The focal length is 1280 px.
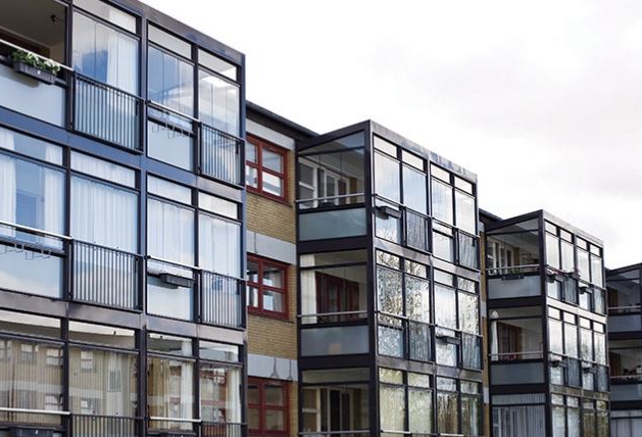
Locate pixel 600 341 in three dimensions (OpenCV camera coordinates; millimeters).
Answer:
(9845, 4332, 45318)

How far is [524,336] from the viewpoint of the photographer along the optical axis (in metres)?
42.3

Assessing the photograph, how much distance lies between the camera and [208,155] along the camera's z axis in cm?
2433

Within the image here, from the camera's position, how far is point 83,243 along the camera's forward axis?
803 inches

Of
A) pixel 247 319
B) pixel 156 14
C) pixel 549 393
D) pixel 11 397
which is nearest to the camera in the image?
pixel 11 397

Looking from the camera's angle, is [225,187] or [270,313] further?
[270,313]

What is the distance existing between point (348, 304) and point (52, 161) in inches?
520

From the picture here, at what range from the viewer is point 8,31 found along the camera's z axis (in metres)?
22.4

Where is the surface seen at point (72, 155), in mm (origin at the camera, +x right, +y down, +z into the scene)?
(-3976, -1007, 20500)

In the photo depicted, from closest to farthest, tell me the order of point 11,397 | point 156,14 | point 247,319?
point 11,397
point 156,14
point 247,319

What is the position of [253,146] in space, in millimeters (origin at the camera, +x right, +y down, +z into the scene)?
(-1548, -1653, 29475)

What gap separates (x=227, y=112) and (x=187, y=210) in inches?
106

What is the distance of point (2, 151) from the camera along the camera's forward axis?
19.1 m

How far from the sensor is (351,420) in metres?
31.0

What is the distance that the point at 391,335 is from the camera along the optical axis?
30563mm

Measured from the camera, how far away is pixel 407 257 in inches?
1248

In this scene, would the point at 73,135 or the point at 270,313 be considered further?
the point at 270,313

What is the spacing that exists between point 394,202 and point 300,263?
2806 millimetres

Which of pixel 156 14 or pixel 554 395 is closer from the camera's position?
pixel 156 14

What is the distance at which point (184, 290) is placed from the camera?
911 inches

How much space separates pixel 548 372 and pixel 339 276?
11.0m

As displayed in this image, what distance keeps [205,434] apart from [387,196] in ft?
32.6

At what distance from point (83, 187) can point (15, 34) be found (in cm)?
370
